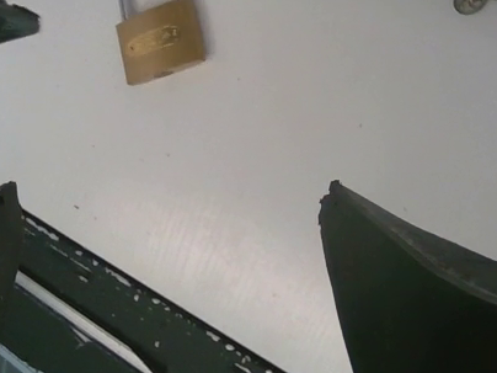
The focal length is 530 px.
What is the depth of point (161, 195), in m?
0.42
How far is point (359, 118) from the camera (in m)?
0.35
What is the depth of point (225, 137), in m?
0.39
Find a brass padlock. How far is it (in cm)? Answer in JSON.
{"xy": [160, 33], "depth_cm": 40.3}
